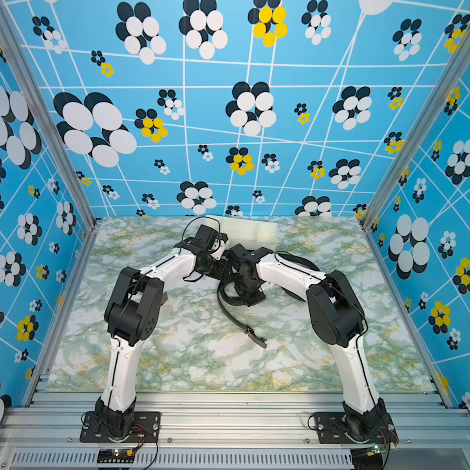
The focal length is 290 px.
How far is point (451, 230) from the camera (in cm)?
83.3
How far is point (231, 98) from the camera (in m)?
0.885
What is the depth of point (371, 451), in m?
0.717
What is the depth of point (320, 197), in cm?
117.2
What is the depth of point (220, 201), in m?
1.195
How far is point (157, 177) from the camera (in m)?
1.096
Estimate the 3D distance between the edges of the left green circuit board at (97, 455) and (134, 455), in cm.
9.4
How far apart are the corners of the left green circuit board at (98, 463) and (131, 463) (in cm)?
8.4
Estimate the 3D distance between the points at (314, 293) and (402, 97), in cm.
73.0
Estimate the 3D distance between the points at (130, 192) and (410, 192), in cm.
103.3
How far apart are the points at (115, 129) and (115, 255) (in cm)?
45.9
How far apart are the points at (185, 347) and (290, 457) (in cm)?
38.9
